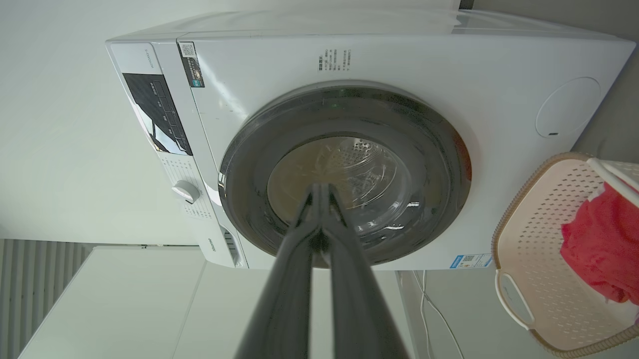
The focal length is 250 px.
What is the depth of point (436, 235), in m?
0.56
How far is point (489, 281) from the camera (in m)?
0.75
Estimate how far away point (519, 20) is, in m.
0.48
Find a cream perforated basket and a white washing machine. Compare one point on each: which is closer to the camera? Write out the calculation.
Cream perforated basket: pixel (577, 324), depth ≈ 40.1 cm
White washing machine: pixel (411, 105), depth ≈ 36.2 cm
Compare the depths: 36.2 < 40.1
Answer: white washing machine
